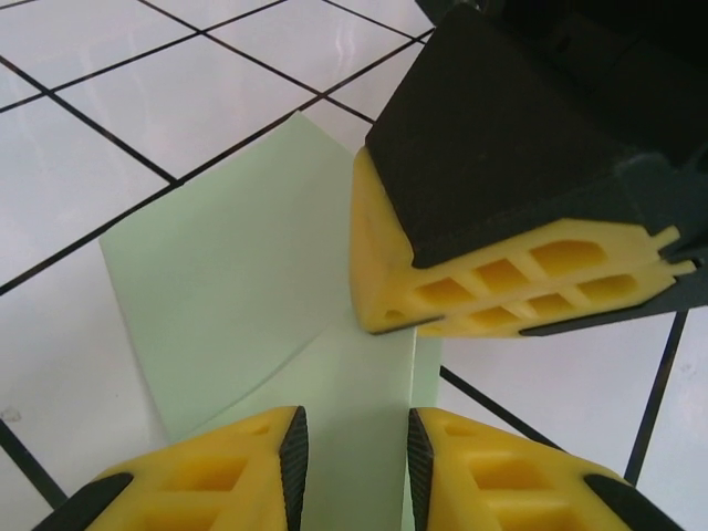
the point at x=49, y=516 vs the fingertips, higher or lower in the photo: lower
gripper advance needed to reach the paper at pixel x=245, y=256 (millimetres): 85
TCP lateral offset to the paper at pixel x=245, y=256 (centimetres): 4 left
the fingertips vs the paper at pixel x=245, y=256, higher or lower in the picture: lower
